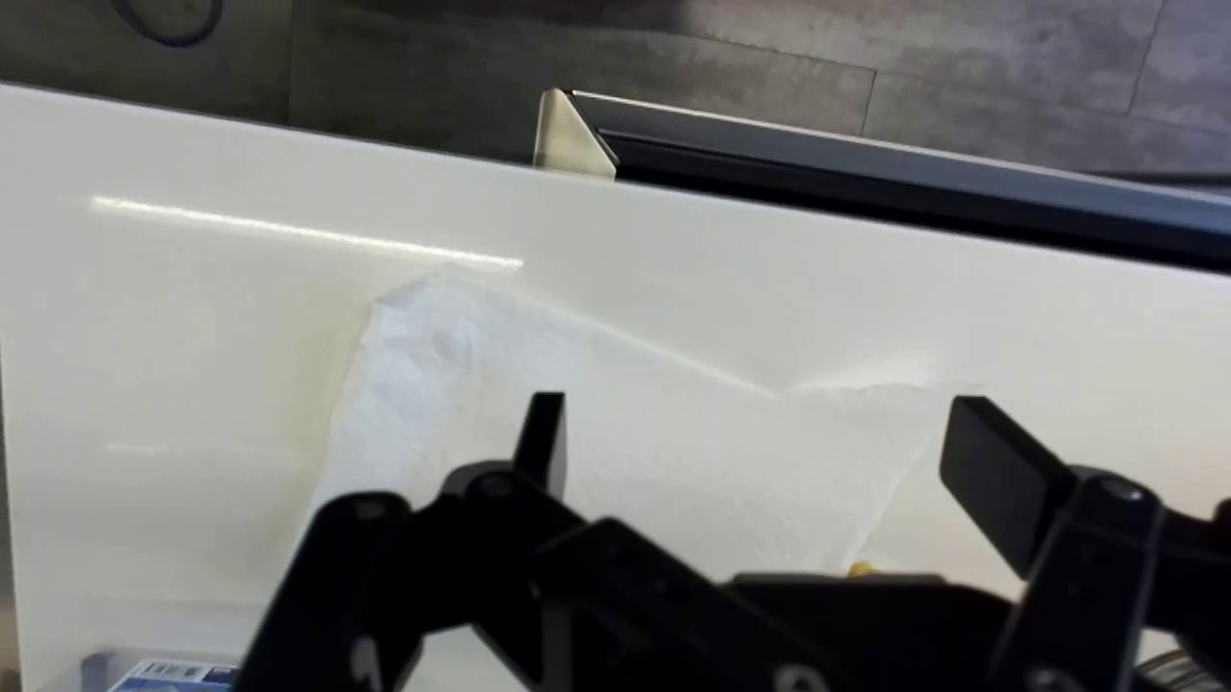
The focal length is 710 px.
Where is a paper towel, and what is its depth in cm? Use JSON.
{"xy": [750, 474], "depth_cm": 37.4}
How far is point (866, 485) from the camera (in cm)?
38.3
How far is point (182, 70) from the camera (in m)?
1.274
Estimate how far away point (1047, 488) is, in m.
0.124
